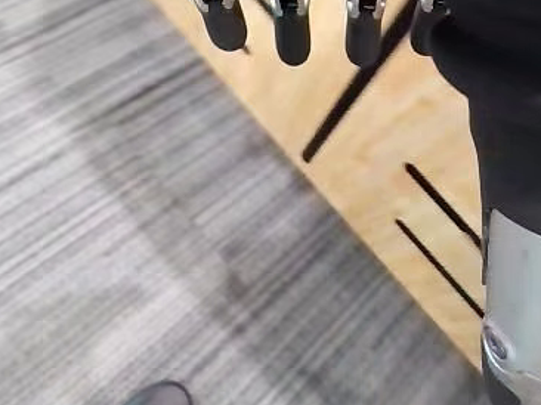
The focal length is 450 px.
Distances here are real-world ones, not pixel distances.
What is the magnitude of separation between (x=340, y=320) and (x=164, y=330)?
0.23m

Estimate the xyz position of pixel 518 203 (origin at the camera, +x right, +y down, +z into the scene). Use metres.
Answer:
(0.042, 0.000, 0.070)

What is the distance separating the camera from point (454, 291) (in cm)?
48.8

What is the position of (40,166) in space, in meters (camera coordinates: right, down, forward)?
(-0.294, -0.050, 0.632)

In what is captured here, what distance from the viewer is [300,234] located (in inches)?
25.74

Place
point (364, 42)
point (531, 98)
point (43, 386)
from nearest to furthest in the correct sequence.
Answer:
point (531, 98)
point (364, 42)
point (43, 386)

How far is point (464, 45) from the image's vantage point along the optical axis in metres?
0.06

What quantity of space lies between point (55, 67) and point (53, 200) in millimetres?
200

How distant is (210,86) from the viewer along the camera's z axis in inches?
27.58

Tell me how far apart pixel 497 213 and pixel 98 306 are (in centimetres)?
58.8

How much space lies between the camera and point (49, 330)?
22.98 inches

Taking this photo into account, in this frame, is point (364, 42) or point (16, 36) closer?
point (364, 42)

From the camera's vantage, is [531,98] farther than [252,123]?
No

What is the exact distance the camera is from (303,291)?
0.63 meters

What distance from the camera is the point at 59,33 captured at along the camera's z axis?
69.4 cm

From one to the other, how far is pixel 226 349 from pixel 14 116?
420 millimetres

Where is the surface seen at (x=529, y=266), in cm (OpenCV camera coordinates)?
(4.8, 1.2, 7.7)

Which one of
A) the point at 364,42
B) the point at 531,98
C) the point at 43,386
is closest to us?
the point at 531,98

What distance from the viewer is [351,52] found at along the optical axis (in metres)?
0.19

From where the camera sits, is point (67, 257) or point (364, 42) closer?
point (364, 42)

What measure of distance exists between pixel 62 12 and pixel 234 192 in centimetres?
37.6

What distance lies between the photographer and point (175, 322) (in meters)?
0.60

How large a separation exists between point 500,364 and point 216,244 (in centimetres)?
55.0
